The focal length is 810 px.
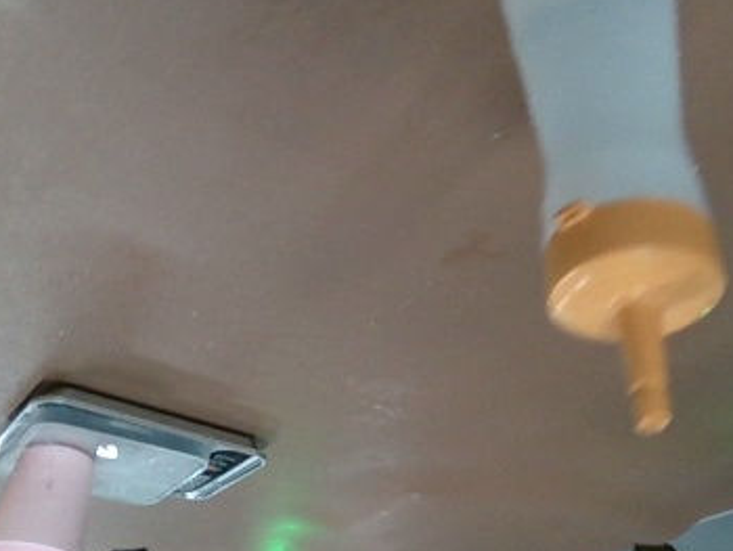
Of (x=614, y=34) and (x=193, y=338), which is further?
(x=193, y=338)

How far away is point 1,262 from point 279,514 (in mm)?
517

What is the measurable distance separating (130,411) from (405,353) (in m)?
0.240

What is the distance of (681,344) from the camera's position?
1.889 feet

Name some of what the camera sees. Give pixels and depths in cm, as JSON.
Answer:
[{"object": "bottle", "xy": [606, 133], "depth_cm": 25.1}]

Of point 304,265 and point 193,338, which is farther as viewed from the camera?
point 193,338

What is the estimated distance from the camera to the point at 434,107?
0.396 metres

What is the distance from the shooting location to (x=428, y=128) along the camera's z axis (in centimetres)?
40.7

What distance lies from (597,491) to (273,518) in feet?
1.233

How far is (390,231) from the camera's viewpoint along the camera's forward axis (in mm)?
480

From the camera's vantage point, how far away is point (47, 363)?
0.648 meters

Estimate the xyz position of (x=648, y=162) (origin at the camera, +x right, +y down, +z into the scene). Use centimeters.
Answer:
(8.6, -3.5, 24.1)

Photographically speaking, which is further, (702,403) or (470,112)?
(702,403)

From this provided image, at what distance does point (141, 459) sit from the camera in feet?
2.325

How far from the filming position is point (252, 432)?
2.439 ft

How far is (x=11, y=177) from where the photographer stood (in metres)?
0.461

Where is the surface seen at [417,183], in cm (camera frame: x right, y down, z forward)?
(2.9, -5.1, 44.4)

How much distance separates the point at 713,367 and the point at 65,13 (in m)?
0.498
